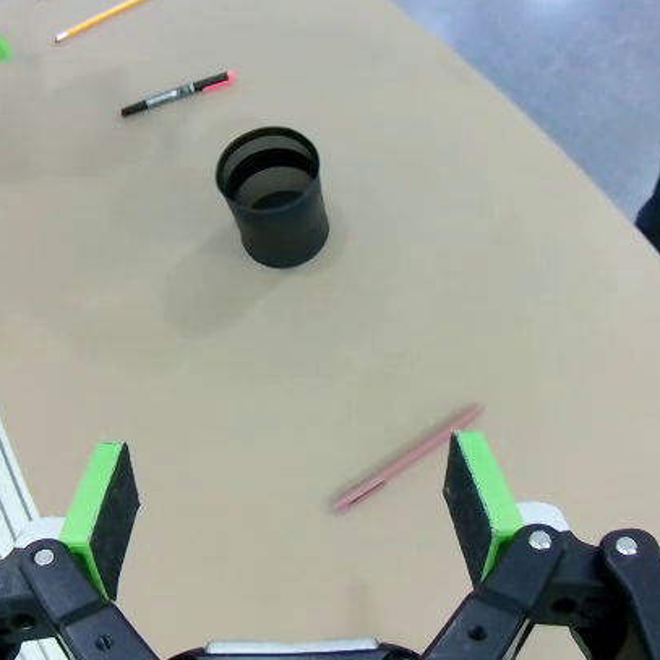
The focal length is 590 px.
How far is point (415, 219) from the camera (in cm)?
52.5
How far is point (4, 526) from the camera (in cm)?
59.3
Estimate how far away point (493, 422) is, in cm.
44.1
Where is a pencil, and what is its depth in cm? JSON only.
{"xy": [469, 415], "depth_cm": 44.5}
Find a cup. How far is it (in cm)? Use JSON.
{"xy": [268, 172], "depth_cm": 51.3}
